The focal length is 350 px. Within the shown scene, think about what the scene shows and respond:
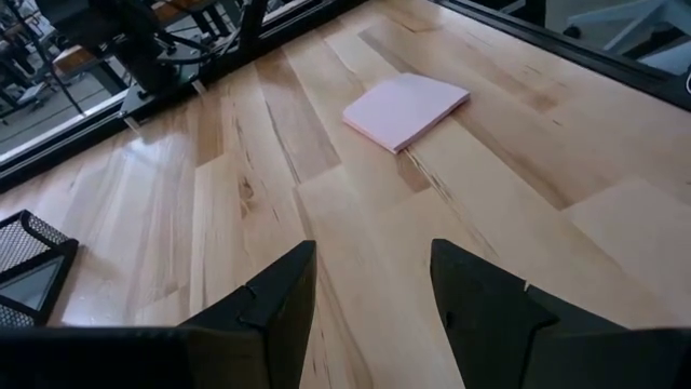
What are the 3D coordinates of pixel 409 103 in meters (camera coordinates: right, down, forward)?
(0.051, -0.078, 0.288)

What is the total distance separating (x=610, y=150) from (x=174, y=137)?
16.98 inches

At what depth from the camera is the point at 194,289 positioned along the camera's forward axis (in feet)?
0.801

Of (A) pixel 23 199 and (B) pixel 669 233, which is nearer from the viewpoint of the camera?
(B) pixel 669 233

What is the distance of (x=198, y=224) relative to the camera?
0.961 ft

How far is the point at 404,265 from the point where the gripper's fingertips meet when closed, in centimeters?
9.3

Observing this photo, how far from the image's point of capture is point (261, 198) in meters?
0.285

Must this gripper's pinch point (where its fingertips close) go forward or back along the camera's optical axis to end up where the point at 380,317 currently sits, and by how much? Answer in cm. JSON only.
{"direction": "forward", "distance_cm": 7.3}

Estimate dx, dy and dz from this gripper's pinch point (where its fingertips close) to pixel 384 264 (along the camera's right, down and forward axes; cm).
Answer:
(1.1, 2.0, 9.3)

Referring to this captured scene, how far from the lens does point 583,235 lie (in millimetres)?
173

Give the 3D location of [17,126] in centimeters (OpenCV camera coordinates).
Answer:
(-357.5, -76.2, 375.4)

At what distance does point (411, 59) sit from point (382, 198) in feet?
0.583

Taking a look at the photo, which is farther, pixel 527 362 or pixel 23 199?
pixel 23 199

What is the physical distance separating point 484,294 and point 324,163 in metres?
0.221

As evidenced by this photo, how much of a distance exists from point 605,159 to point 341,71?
267mm

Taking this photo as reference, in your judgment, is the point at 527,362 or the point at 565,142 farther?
the point at 565,142

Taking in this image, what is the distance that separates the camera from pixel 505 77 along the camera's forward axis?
0.904ft

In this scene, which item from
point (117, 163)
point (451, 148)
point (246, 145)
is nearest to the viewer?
point (451, 148)

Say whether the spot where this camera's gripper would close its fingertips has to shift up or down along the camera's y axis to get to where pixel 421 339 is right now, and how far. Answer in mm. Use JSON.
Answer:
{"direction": "down", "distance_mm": 49}

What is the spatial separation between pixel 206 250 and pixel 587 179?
0.257 metres

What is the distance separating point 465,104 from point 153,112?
43.8cm

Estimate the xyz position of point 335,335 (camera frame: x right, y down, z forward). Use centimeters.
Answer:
(-0.7, 7.3, 18.5)

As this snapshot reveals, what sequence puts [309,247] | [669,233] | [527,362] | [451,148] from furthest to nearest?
1. [451,148]
2. [669,233]
3. [309,247]
4. [527,362]

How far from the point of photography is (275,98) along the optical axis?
39.7 cm

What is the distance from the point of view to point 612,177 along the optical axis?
18.7 centimetres

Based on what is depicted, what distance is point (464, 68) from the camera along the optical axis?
0.303 metres

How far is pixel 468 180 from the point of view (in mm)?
221
